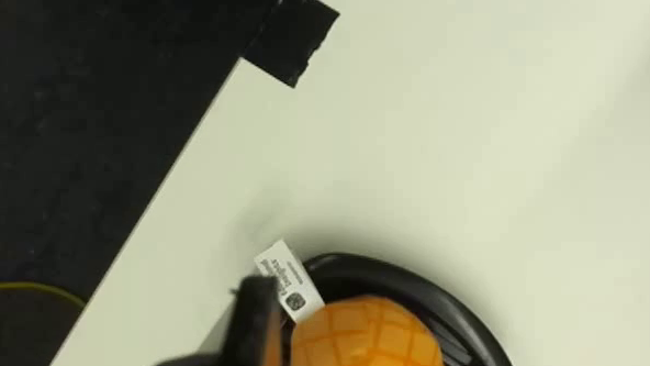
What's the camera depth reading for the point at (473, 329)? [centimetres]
46.1 centimetres
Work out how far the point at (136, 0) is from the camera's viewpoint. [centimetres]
126.1 centimetres
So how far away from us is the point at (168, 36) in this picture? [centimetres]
127.5 centimetres
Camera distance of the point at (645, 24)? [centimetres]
44.4 centimetres
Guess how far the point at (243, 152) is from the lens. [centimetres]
46.5 centimetres
